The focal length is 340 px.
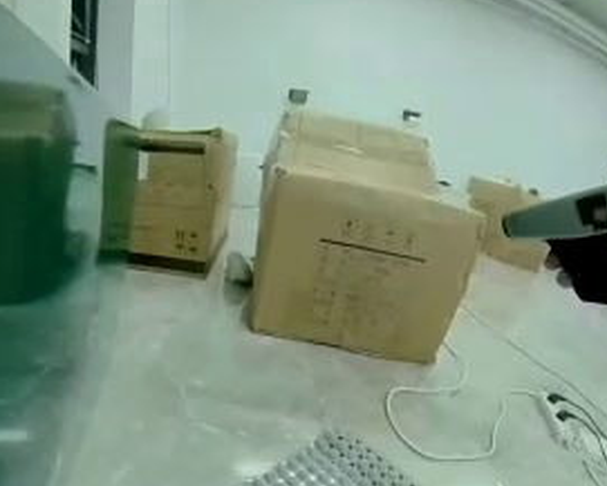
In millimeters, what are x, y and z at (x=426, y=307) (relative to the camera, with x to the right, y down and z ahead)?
(335, 161, 948)

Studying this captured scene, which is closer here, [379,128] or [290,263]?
[290,263]

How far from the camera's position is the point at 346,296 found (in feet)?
3.018

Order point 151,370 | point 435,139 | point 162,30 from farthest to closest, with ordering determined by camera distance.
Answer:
point 435,139
point 162,30
point 151,370

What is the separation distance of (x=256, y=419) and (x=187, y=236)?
76.4 centimetres

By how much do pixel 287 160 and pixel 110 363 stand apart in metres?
0.813

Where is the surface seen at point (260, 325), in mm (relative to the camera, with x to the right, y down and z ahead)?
(-111, 227, 931)

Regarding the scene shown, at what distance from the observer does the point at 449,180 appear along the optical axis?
3.540 metres

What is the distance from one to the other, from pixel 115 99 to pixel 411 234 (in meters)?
1.781

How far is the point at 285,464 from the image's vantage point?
52.7 centimetres

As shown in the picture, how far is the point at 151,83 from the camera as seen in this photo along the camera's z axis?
2.077 m

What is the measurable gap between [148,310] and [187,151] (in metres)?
0.542

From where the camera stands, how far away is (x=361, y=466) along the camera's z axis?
56.8 cm

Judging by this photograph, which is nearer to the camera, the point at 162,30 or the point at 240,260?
the point at 240,260

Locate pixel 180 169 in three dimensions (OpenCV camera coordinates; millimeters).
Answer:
(-393, -262, 1108)

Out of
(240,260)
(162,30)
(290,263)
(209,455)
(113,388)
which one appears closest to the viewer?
(209,455)

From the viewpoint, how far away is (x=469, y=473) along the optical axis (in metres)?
0.632

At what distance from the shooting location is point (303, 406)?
27.48 inches

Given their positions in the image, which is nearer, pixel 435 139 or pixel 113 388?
pixel 113 388

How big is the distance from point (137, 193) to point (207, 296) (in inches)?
17.65

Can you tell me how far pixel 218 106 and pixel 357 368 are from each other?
2.808 m

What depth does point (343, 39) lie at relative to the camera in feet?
10.149

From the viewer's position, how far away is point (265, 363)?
0.810m
